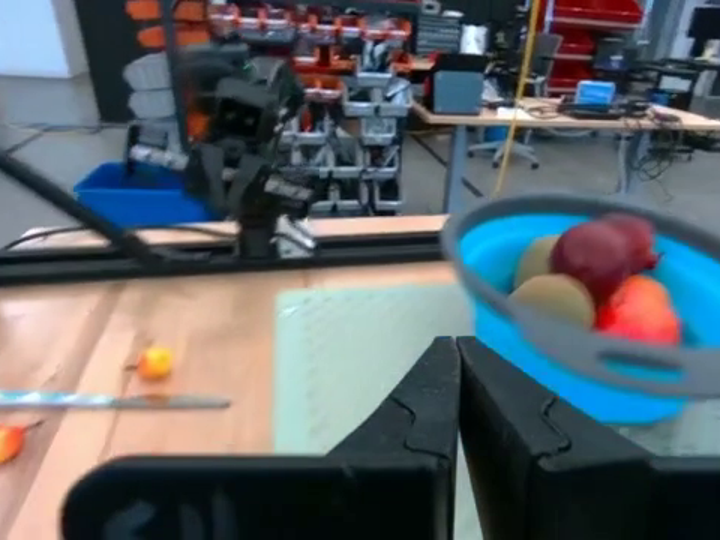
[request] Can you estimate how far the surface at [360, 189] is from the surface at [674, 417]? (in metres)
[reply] 2.210 metres
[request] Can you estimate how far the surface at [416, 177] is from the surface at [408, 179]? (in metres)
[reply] 0.083 metres
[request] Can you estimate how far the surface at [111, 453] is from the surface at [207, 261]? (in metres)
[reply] 0.318 metres
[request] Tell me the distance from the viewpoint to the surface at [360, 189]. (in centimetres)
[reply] 241.6 centimetres
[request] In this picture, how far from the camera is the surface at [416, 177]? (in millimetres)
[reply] 3827 millimetres
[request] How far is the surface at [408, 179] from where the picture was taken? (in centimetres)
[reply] 377.8 centimetres
